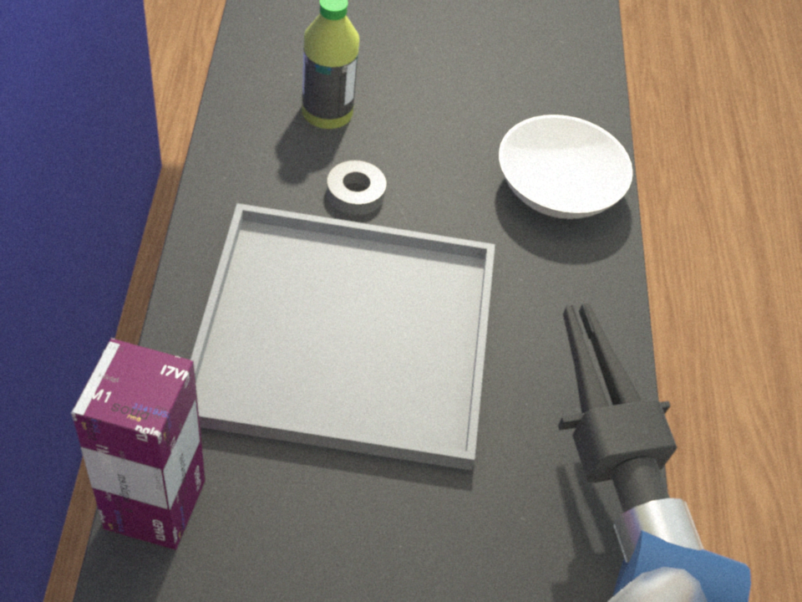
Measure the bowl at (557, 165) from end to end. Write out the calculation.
Physical span ≈ 15.1 cm
Edge pixels: (499, 154), (630, 180)
Span in the image = √((630 - 499)² + (180 - 154)²) = 134 px
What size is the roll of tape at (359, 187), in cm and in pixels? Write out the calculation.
Physical span ≈ 6.4 cm
Edge pixels: (327, 187), (384, 187)
Span in the image = 384 - 327 = 57 px
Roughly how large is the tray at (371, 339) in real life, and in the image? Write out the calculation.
Physical span ≈ 28.2 cm
Edge pixels: (204, 313), (483, 357)
Span in the image = √((483 - 204)² + (357 - 313)²) = 282 px
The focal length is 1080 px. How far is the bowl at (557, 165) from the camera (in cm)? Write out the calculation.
Depth = focal length · physical span / span in the image = 1080 · 15.1 / 134 = 121.7 cm
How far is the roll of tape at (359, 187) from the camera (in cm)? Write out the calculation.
Depth = focal length · physical span / span in the image = 1080 · 6.4 / 57 = 121.3 cm
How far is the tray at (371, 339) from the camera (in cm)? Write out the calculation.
Depth = focal length · physical span / span in the image = 1080 · 28.2 / 282 = 108.0 cm
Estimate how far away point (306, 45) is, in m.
1.213
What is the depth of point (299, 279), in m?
1.144
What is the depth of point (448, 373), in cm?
109.0
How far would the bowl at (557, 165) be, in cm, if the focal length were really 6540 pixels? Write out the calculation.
Depth = focal length · physical span / span in the image = 6540 · 15.1 / 134 = 737.0 cm
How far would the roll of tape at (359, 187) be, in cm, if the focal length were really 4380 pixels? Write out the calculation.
Depth = focal length · physical span / span in the image = 4380 · 6.4 / 57 = 491.8 cm
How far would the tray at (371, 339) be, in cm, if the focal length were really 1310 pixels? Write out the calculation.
Depth = focal length · physical span / span in the image = 1310 · 28.2 / 282 = 131.0 cm
